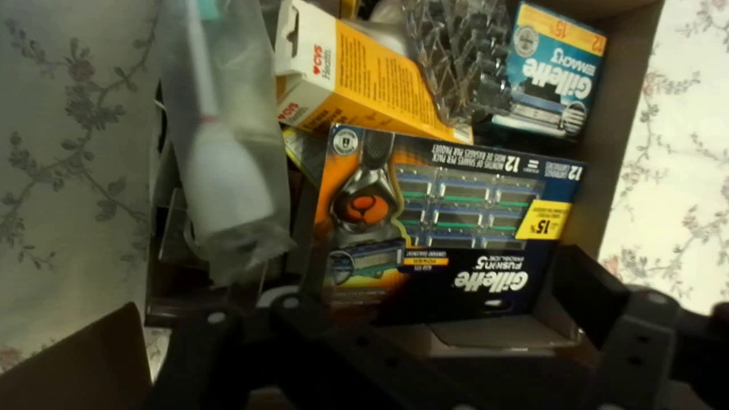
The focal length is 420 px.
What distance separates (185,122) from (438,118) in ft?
0.480

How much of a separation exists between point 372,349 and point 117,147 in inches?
10.63

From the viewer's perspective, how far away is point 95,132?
0.920 ft

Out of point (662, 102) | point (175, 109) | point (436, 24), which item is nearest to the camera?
point (175, 109)

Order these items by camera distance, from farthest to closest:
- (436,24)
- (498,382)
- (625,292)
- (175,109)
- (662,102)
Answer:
1. (662,102)
2. (436,24)
3. (175,109)
4. (625,292)
5. (498,382)

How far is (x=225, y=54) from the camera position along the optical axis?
185 millimetres

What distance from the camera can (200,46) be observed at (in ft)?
0.596

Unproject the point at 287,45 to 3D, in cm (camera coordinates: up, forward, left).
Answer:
(8.0, 20.6, 3.9)

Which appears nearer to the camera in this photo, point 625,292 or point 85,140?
point 625,292

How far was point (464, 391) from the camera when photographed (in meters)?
0.074

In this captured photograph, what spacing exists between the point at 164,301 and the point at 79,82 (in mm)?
163

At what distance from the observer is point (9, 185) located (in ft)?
0.893

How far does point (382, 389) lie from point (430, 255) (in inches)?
7.93

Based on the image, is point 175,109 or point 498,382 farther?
point 175,109

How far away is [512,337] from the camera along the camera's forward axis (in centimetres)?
29.7

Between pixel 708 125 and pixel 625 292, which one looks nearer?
pixel 625 292

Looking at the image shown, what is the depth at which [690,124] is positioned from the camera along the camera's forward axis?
1.302 ft

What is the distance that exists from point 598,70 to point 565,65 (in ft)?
0.110

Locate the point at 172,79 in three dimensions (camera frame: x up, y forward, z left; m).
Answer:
(0.058, 0.187, 0.087)

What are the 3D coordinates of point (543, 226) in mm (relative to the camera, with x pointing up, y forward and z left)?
(-13, 306, -129)

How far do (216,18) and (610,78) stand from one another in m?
0.271

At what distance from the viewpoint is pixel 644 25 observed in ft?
0.931

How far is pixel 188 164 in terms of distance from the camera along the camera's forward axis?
7.19 inches
